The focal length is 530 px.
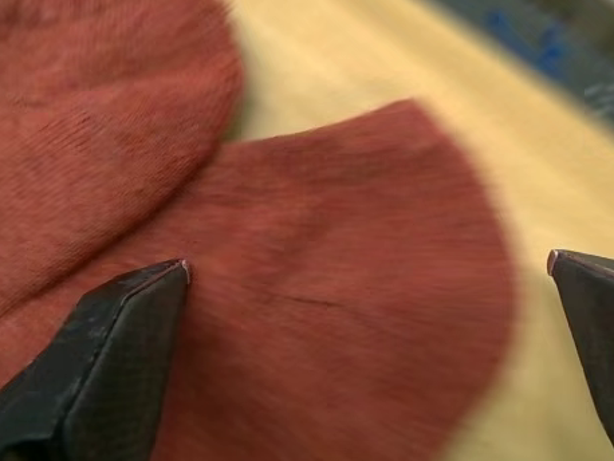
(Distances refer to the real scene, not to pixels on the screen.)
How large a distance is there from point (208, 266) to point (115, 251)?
0.056 ft

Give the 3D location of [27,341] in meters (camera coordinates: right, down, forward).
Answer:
(-0.044, 0.017, 0.084)

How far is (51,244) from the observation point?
98 mm

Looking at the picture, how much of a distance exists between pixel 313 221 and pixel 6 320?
0.056 meters

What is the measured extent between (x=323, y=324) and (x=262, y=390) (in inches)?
0.62

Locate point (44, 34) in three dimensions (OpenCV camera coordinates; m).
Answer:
(-0.058, -0.044, 0.117)

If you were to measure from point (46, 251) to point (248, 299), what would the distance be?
3.8 centimetres

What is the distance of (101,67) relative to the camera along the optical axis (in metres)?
0.114

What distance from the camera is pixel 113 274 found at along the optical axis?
98mm

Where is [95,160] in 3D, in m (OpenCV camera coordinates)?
(-0.041, -0.014, 0.103)

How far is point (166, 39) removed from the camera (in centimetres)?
11.8

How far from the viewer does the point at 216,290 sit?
95mm

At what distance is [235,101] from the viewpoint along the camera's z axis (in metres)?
0.119

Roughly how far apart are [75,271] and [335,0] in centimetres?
9.3

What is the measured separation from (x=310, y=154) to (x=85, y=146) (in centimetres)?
4.7

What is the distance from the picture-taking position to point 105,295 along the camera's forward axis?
3.04 inches

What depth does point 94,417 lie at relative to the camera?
68mm

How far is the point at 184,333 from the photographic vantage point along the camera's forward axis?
0.332ft
